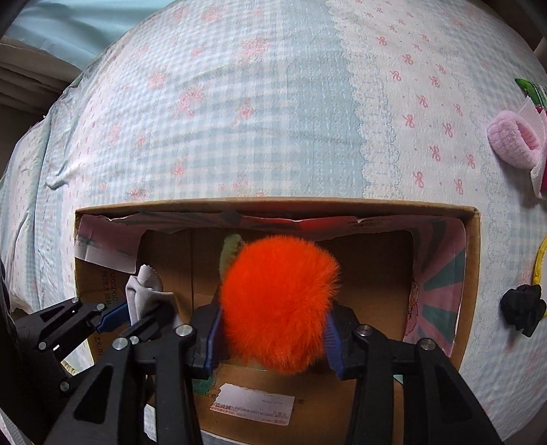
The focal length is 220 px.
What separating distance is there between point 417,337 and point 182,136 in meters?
0.320

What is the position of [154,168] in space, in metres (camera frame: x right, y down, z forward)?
(-0.154, -0.071, 0.252)

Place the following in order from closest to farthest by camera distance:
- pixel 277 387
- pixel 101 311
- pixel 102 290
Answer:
pixel 101 311 < pixel 277 387 < pixel 102 290

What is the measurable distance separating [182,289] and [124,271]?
0.075 meters

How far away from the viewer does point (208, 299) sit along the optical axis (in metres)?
0.215

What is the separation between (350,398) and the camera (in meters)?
0.133

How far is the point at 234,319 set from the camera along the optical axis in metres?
0.087

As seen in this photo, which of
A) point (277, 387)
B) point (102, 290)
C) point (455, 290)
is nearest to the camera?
point (455, 290)

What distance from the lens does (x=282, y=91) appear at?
0.212 metres

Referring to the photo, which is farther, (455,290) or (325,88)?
(325,88)

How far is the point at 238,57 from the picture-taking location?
0.229 meters

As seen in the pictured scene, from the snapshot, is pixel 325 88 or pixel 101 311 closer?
pixel 101 311

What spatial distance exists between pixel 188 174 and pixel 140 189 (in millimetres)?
87

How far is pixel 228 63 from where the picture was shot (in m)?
0.232

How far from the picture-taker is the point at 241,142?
22.1 centimetres

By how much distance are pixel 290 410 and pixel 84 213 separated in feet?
0.839

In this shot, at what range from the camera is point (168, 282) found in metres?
0.228

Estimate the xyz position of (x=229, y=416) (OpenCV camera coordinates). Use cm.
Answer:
(-3.5, 15.3, 12.2)

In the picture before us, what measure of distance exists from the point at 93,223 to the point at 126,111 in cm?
23.8

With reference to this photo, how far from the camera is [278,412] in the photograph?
127 millimetres

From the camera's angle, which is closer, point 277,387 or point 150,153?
point 277,387

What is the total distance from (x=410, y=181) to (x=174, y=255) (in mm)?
254

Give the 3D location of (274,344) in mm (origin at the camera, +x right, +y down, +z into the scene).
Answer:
(0, 49, 80)
